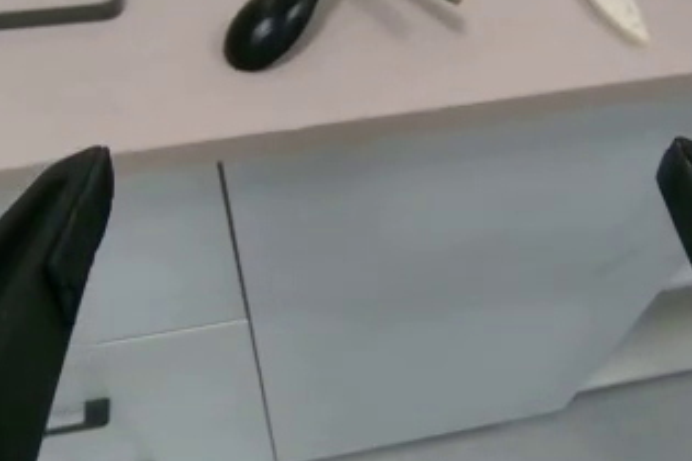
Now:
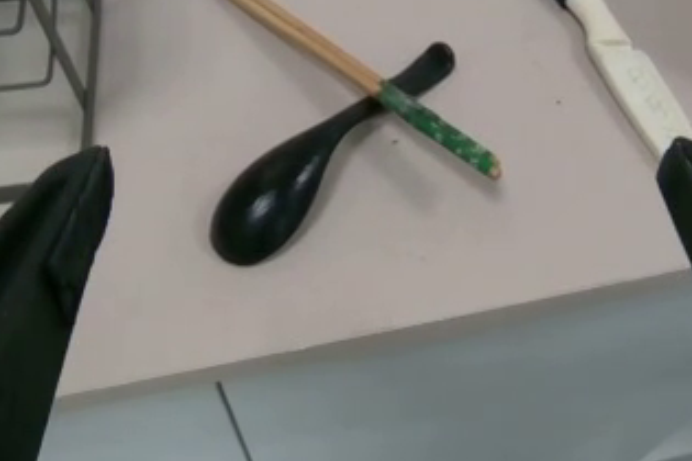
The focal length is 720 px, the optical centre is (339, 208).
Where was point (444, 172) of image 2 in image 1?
[418, 12]
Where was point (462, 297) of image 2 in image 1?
[427, 96]
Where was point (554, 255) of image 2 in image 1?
[504, 70]
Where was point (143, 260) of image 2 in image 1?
[166, 65]
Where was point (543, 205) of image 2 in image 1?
[497, 37]
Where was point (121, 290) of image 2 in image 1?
[148, 86]
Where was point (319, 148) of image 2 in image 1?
out of view
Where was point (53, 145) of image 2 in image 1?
out of view
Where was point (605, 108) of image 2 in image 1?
out of view
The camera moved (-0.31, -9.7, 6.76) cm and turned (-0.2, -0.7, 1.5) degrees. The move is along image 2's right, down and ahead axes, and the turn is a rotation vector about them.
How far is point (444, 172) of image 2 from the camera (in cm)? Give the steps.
Same point in image 1: (418, 12)
Lens distortion: small
Without the rotation = (418, 12) rotated by (0.2, 0.7, -1.5) degrees = (422, 7)
Disparity in y = 7 - 172 = -165 px
Pixels from centre = 7 - 208 = -201 px
Depth = (focal length * move down - pixels from centre * move ahead) / disparity = (720 * (-9.7) - (-201) * 6.76) / (-165) = (-6984 - (-1358.76)) / (-165) = -5625.24 / (-165) = 34.1 cm
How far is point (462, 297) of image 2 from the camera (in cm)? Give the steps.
Same point in image 1: (427, 96)
Lens distortion: small
Without the rotation = (427, 96) rotated by (0.2, 0.7, -1.5) degrees = (433, 91)
Disparity in y = 91 - 297 = -206 px
Pixels from centre = 91 - 208 = -117 px
Depth = (focal length * move down - pixels from centre * move ahead) / disparity = (720 * (-9.7) - (-117) * 6.76) / (-206) = (-6984 - (-790.92)) / (-206) = -6193.08 / (-206) = 30.1 cm
